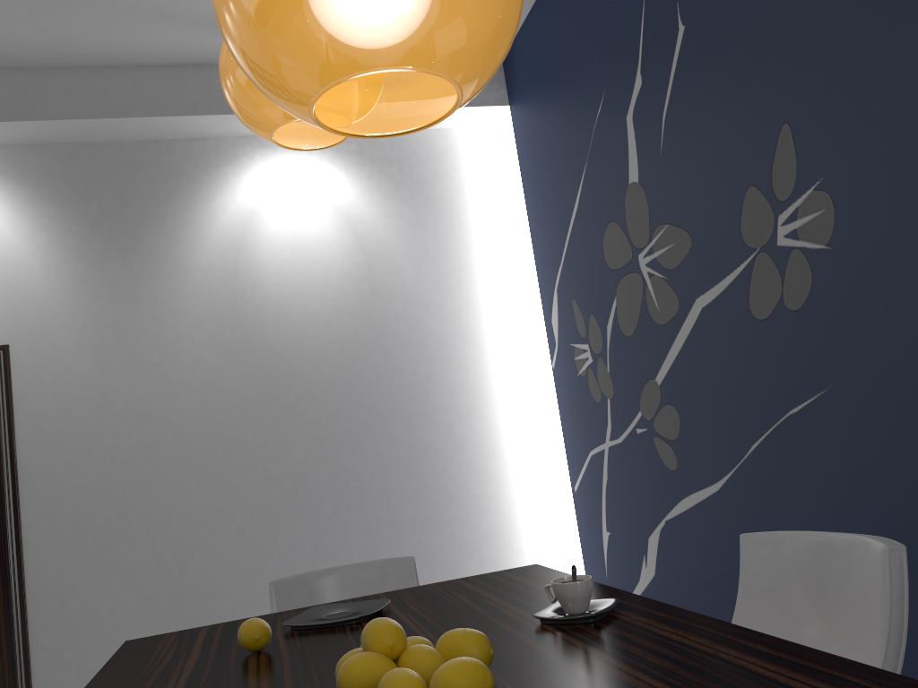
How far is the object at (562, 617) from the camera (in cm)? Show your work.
Opposite edges: (533, 614), (613, 609)
Real size ≈ 15.9 cm
Size in the image = sqrt((613 - 533)^2 + (614 - 609)^2) = 80 px
Focal length ≈ 800 px
Distance = focal length * real size / size in the image = 800 * 15.9 / 80 = 159.0 cm
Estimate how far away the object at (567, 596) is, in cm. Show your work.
Opposite edges: (544, 589), (592, 589)
Real size ≈ 9.5 cm
Size in the image = 592 - 544 = 48 px
Distance = focal length * real size / size in the image = 800 * 9.5 / 48 = 158.3 cm
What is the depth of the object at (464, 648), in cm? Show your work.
Opposite edges: (434, 646), (493, 653)
Real size ≈ 9.2 cm
Size in the image = sqrt((493 - 434)^2 + (653 - 646)^2) = 59 px
Distance = focal length * real size / size in the image = 800 * 9.2 / 59 = 124.7 cm
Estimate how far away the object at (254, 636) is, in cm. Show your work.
Opposite edges: (237, 634), (271, 634)
Real size ≈ 7.3 cm
Size in the image = 271 - 237 = 34 px
Distance = focal length * real size / size in the image = 800 * 7.3 / 34 = 171.8 cm
